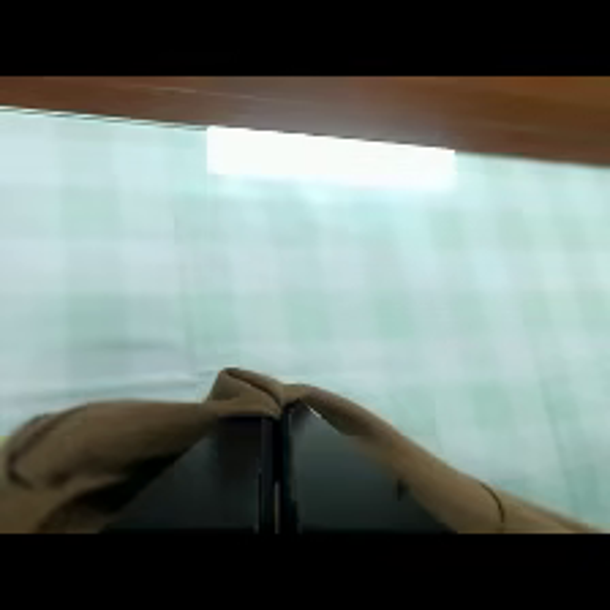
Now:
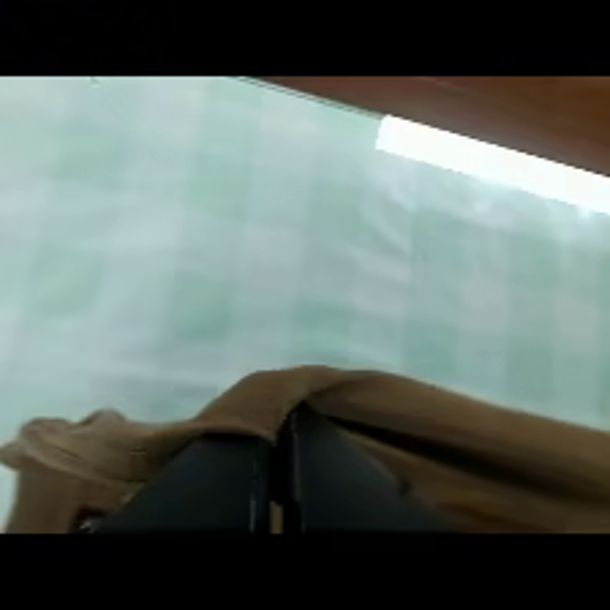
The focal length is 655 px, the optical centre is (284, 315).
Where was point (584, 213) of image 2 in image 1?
[312, 178]
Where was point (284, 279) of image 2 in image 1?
[24, 285]
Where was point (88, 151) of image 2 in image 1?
out of view
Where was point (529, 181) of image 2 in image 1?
[257, 156]
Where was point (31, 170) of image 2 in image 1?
out of view
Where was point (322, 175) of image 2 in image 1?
[48, 179]
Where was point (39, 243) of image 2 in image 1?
out of view
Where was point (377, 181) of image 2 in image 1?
[106, 177]
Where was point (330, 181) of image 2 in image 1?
[57, 183]
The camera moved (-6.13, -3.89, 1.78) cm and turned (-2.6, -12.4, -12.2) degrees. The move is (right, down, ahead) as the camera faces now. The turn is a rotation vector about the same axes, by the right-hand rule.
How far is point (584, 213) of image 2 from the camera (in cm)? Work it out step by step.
Same point in image 1: (312, 178)
Lens distortion: small
With the camera's turn undone = (312, 178) rotated by (2.6, 12.4, 12.2) degrees = (491, 166)
Parallax in x = 491 - 584 = -93 px
Pixels from centre = 491 - 284 = 207 px
Depth = (focal length * move right - pixels from centre * move ahead) / parallax = (655 * (-6.13) - 207 * 1.78) / (-93) = (-4015.15 - 368.46) / (-93) = -4383.61 / (-93) = 47.1 cm
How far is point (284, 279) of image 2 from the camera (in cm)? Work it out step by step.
Same point in image 1: (24, 285)
Lens distortion: small
With the camera's turn undone = (24, 285) rotated by (2.6, 12.4, 12.2) degrees = (190, 221)
Parallax in x = 190 - 284 = -94 px
Pixels from centre = 190 - 284 = -94 px
Depth = (focal length * move right - pixels from centre * move ahead) / parallax = (655 * (-6.13) - (-94) * 1.78) / (-94) = (-4015.15 - (-167.32)) / (-94) = -3847.83 / (-94) = 40.9 cm
